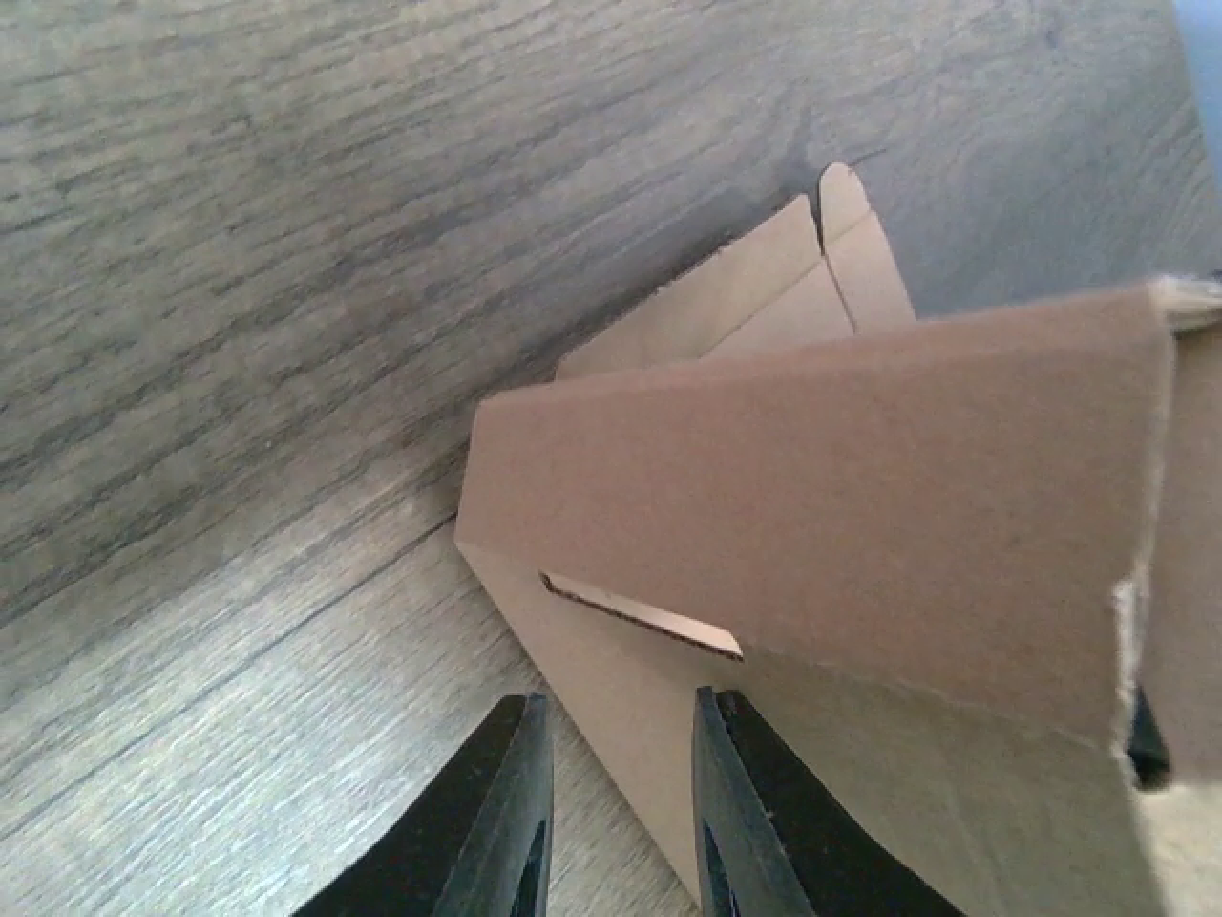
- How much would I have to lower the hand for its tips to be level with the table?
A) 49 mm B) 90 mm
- B
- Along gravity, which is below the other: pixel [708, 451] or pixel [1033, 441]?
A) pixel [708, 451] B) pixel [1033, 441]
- A
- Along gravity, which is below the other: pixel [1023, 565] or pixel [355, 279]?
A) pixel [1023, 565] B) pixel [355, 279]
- B
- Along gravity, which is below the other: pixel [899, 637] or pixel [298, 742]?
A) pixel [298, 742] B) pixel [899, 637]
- A
